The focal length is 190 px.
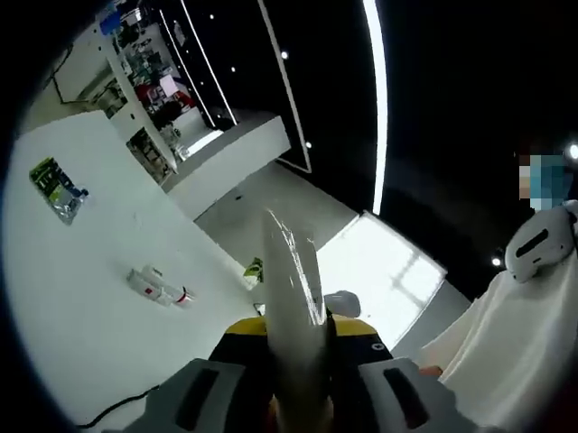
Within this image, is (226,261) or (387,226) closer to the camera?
(226,261)

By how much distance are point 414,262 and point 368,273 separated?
2.494 ft

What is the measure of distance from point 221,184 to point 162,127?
192.3 cm

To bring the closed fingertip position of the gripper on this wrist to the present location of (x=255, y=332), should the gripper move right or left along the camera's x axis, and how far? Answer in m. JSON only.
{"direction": "left", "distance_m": 0.019}

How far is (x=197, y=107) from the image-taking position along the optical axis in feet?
14.93

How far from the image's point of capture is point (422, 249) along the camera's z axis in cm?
250.2

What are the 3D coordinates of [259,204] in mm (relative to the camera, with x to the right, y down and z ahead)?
(-714, -448, 3473)

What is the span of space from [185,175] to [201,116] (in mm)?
3956

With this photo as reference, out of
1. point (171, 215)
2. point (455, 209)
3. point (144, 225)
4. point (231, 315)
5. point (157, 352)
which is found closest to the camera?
point (157, 352)

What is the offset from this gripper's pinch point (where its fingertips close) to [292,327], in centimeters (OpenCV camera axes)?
(0.0, -0.6, -4.6)

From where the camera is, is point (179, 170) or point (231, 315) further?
point (179, 170)

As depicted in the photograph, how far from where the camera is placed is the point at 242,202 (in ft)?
11.72

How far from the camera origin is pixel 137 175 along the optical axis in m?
0.64

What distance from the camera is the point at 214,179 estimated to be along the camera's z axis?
266.4 centimetres

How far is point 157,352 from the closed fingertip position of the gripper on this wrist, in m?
0.31

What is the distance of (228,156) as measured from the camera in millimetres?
2582

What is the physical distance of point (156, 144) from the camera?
5.373 ft

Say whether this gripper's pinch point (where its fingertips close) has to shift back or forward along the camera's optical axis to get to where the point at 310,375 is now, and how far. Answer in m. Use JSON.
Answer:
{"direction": "back", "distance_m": 0.058}

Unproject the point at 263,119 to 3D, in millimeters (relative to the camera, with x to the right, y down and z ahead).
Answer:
(-571, -1784, 2722)

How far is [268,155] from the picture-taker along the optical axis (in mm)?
3028

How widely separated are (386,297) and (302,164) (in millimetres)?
2768

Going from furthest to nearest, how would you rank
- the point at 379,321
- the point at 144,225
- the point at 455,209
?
the point at 379,321, the point at 455,209, the point at 144,225

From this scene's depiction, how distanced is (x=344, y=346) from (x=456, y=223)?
2689 millimetres

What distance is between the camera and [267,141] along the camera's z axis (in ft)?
9.34

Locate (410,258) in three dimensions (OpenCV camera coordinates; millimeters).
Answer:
(1680, 449, 2481)

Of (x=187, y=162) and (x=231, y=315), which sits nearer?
(x=231, y=315)

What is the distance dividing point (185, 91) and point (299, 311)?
6926mm
